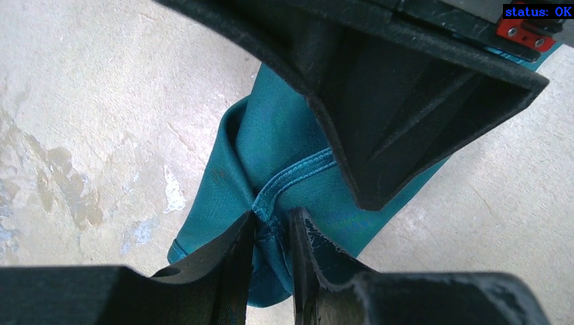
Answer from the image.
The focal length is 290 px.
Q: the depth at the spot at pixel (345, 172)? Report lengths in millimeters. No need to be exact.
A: Estimated at 105mm.
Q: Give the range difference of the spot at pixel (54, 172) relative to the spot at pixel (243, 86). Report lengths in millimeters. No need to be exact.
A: 30mm more distance.
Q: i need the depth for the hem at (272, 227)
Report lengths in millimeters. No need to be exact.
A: It's 141mm away.
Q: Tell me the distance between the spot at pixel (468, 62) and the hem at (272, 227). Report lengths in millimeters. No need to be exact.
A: That's roughly 104mm.
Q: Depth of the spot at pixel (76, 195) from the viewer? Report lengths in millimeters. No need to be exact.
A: 193mm or so.
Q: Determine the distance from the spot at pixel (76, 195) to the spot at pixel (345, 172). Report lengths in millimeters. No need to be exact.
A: Somewhere around 186mm.
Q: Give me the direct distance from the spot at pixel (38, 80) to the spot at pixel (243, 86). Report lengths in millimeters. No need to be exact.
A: It's about 135mm.
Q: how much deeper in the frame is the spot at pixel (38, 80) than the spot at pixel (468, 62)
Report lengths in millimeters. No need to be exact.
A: Around 114mm deeper.
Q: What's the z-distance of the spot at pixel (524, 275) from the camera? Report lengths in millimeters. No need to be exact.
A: Around 158mm.
